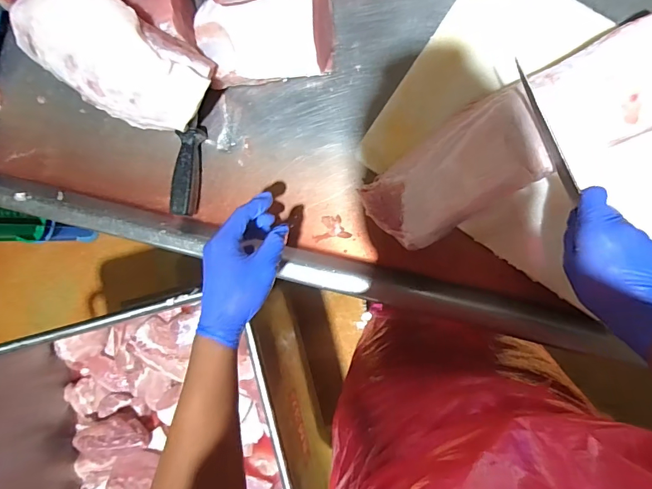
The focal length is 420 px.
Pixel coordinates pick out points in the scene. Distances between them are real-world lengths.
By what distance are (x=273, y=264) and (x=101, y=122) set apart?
37.5 cm

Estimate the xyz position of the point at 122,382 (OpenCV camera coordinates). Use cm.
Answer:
(-54.0, 36.2, 116.7)

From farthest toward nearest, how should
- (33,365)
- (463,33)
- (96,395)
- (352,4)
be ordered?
(96,395) → (33,365) → (352,4) → (463,33)

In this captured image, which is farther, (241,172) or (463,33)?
(241,172)

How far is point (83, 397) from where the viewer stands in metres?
1.186

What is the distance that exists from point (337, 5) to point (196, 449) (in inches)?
21.40

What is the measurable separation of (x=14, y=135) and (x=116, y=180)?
193mm

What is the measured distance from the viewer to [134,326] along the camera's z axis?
1153 mm

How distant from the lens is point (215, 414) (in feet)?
1.287

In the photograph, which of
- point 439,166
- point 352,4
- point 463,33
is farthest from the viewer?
point 352,4

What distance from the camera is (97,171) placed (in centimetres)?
62.0

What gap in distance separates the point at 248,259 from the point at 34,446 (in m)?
1.009

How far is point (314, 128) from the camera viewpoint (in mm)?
563

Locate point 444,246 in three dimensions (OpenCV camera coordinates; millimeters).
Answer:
(156, 0, 547)

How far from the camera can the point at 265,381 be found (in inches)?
30.13

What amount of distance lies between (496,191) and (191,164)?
389 mm

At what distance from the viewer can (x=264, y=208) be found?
0.485 m

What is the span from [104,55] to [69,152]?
0.209 metres

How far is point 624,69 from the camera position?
1.358 feet

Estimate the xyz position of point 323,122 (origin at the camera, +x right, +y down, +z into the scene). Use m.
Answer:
(-0.003, -0.168, 0.560)

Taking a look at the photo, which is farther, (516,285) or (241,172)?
(241,172)

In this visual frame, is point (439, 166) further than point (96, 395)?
No

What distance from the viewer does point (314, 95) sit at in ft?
1.847
